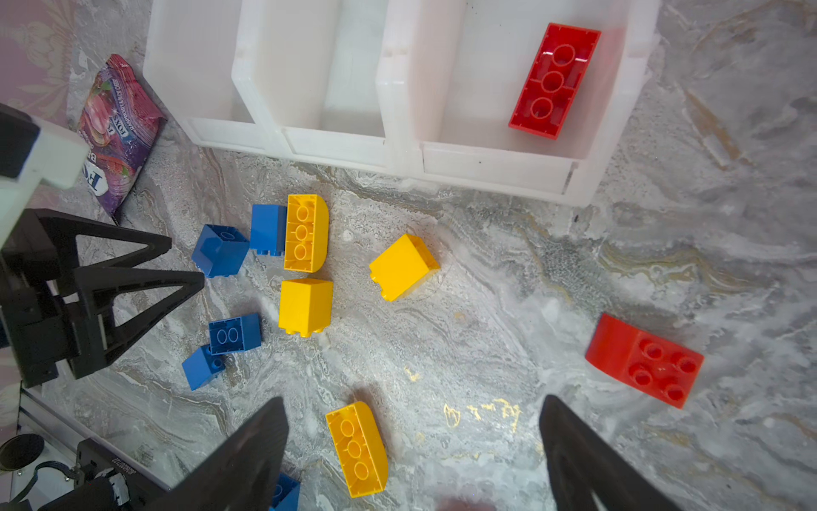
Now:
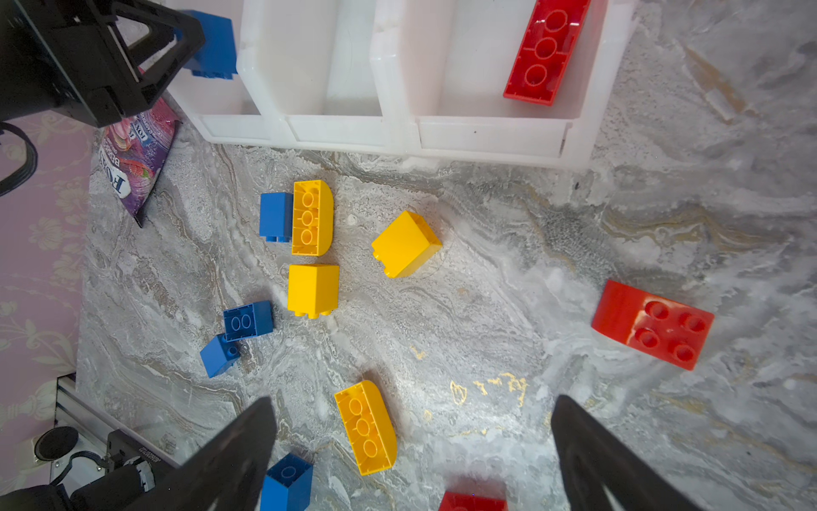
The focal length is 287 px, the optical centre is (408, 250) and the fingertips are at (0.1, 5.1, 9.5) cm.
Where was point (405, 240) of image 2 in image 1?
[404, 264]
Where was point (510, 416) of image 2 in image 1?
[503, 442]
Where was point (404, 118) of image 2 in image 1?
[408, 142]
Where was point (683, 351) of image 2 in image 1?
[674, 390]
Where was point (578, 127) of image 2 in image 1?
[584, 168]
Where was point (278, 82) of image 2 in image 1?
[275, 93]
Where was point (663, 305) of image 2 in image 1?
[657, 344]
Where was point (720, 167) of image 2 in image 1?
[714, 211]
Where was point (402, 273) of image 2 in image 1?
[400, 296]
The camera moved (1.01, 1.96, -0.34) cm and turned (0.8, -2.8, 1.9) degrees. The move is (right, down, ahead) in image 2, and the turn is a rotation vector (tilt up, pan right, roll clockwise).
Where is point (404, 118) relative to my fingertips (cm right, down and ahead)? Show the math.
Match in image 1: (408, 142)
Lens distortion: small
Corrected for the turn = (408, 142) rotated by (-0.8, 2.8, -1.9) degrees = (418, 146)
Disparity in y = 146 - 118 = 28 px
Pixels from centre = 146 - 250 = -104 px
Depth = (focal length * move down - pixels from centre * move ahead) / disparity = (287 * 1.96 - (-104) * (-0.34)) / 28 = (562.52 - 35.36) / 28 = 527.16 / 28 = 18.8 cm
Right of the camera ≈ -0.2 cm
Down from the camera ≈ -8.1 cm
Offset = (right, down, depth) - fingertips = (-0.2, -8.1, 18.8) - (0.1, 5.1, 9.5) = (-0.3, -13.2, 9.3) cm
Would closing now pinch that exact spot? no
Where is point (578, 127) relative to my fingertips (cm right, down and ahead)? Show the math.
Match in image 1: (584, 168)
Lens distortion: small, but non-square pixels can throw off triangulation
Depth ≈ 15.8 cm
Right of the camera ≈ 9.3 cm
Down from the camera ≈ -6.3 cm
Offset = (right, down, depth) - fingertips = (9.3, -6.3, 15.8) - (0.1, 5.1, 9.5) = (9.2, -11.4, 6.3) cm
Would closing now pinch that exact spot? no
